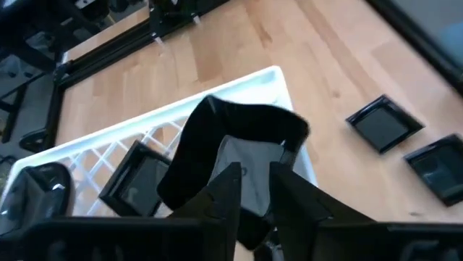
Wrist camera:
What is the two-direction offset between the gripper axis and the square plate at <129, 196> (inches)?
left: 4, down: 3

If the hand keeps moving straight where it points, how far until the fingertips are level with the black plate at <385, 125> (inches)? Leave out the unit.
7

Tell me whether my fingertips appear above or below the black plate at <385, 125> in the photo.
below

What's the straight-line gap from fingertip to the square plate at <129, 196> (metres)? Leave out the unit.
0.15

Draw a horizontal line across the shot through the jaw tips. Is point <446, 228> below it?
yes

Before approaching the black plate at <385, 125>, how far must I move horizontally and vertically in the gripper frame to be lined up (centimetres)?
right: 19, down: 4

